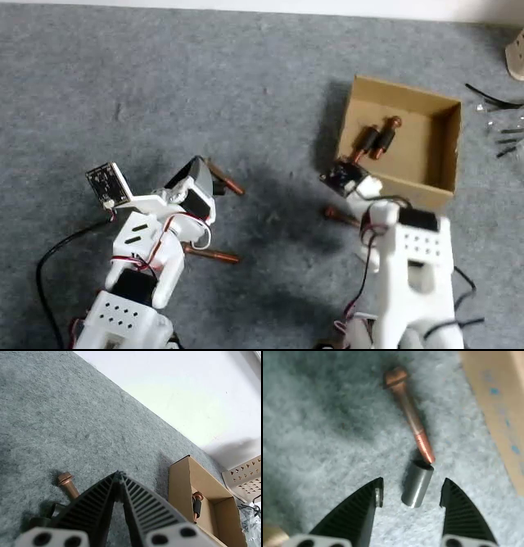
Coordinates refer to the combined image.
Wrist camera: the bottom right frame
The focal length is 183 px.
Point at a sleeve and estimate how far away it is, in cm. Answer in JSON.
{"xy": [417, 483], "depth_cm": 14.6}
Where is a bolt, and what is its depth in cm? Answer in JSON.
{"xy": [407, 408], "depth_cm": 13.4}
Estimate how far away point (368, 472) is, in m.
0.149
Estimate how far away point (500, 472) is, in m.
0.168
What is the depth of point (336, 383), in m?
0.126
